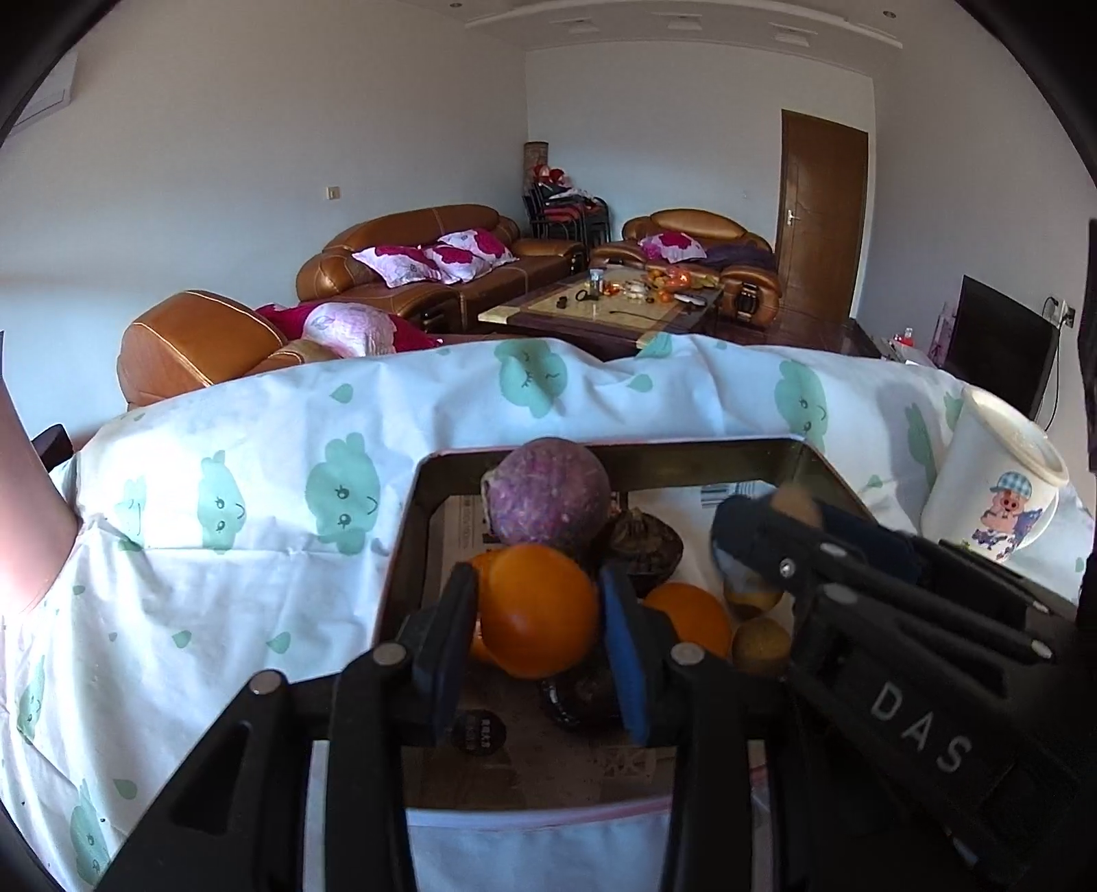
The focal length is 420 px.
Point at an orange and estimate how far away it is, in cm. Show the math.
Pixel: (539, 602)
Edge pixels: (480, 611), (598, 611)
Span in the image = 598 - 480 = 118 px
True span ≈ 3.0 cm
Depth = focal length × true span / span in the image = 420 × 3.0 / 118 = 10.7 cm
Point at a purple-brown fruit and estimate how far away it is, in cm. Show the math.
Pixel: (546, 493)
Edge pixels: (481, 483), (610, 502)
Span in the image = √((610 - 481)² + (502 - 483)²) = 130 px
True span ≈ 5.2 cm
Depth = focal length × true span / span in the image = 420 × 5.2 / 130 = 16.8 cm
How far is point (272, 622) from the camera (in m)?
0.16
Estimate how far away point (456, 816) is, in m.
0.07
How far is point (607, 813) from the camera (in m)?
0.07
